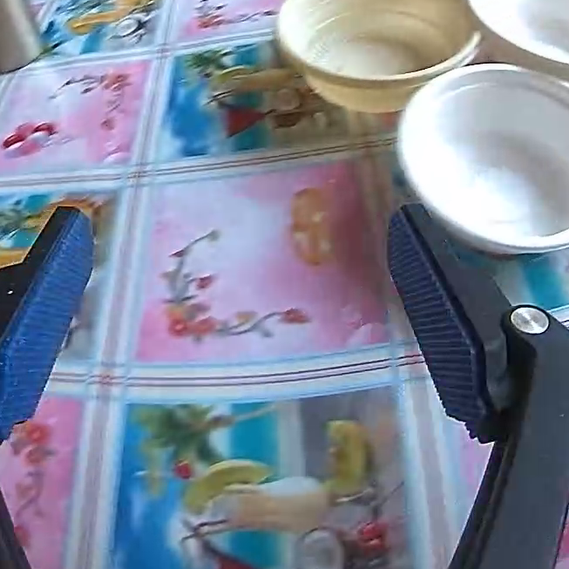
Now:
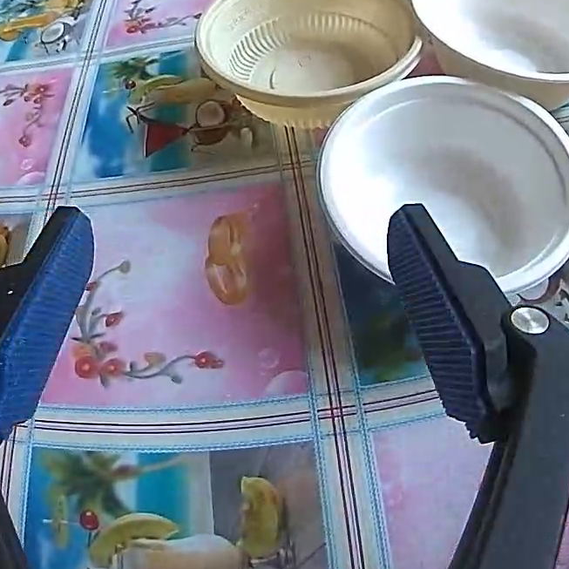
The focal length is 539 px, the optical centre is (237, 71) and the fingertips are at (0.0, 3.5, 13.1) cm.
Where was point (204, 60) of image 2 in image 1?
[282, 51]
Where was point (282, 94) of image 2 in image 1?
[358, 79]
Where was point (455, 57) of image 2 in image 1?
[510, 47]
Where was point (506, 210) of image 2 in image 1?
[556, 183]
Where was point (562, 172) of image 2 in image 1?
out of view
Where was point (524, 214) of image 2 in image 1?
out of view
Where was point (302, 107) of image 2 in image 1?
[374, 91]
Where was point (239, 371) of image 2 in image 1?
[324, 325]
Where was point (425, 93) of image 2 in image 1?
[484, 79]
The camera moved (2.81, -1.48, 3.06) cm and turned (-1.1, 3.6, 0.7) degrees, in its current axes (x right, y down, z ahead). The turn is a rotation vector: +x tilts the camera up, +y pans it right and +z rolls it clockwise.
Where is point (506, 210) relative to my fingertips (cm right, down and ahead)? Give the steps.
Match in image 1: (556, 183)
Lens distortion: large, but it mostly cancels out here
Corrected for the turn = (556, 183) rotated by (1.1, -3.6, -0.7) degrees = (512, 165)
Parallax in y = 165 - 210 = -45 px
Pixels from centre = 165 - 71 = 94 px
Depth = (focal length * move down - pixels from centre * move ahead) / parallax = (539 * (-1.48) - 94 * 3.06) / (-45) = (-797.72 - 287.64) / (-45) = -1085.36 / (-45) = 24.1 cm
Right of the camera ≈ 13.5 cm
Down from the camera ≈ 7.0 cm
Offset = (right, down, depth) - fingertips = (13.5, 7.0, 24.1) - (0.0, 3.5, 13.1) = (13.5, 3.5, 11.0) cm
Would closing now pinch that exact spot? no
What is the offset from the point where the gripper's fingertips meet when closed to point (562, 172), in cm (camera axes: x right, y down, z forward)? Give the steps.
Match in image 1: out of view, so can't triangulate
Estimated depth ≈ 22.3 cm
Right of the camera ≈ 15.7 cm
Down from the camera ≈ 4.9 cm
Offset = (right, down, depth) - fingertips = (15.7, 4.9, 22.3) - (0.0, 3.5, 13.1) = (15.7, 1.4, 9.2) cm
Would closing now pinch that exact spot? no
